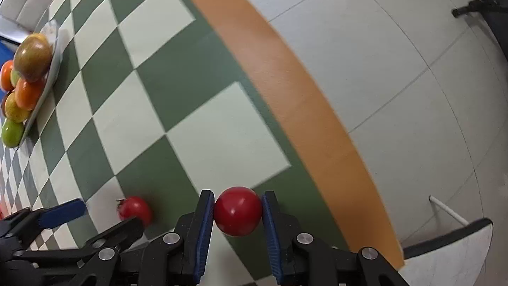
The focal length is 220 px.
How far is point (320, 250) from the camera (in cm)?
6.8
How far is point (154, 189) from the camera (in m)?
0.19
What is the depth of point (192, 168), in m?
0.17
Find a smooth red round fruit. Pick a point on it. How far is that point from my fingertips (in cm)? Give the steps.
Where the fingertips would meet: at (238, 201), depth ~ 12.9 cm
Smooth red round fruit: at (237, 211), depth ~ 11.2 cm
Forward = object depth - fingertip depth = 11.2 - 12.9 = -1.7 cm
Right of the fingertips ~ 0.0 cm
Down from the fingertips ~ 0.1 cm
Distance = sqrt(forward**2 + right**2 + down**2) = sqrt((-1.7)**2 + 0.0**2 + 0.1**2) = 1.7 cm
